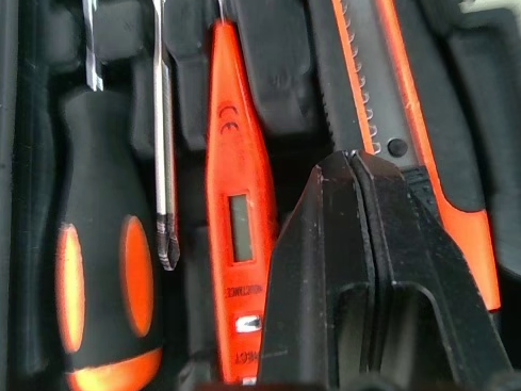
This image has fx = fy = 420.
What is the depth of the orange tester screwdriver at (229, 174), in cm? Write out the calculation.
Actual size ≈ 1.6 cm
Edge pixels: (206, 176), (270, 172)
Size in the image = √((270 − 206)² + (176 − 172)²) = 64 px
Distance = focal length × actual size ÷ size in the image = 420 × 1.6 ÷ 64 = 10.5 cm
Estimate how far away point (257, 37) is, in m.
0.114
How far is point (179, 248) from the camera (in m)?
0.113
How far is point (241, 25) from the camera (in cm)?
11.6
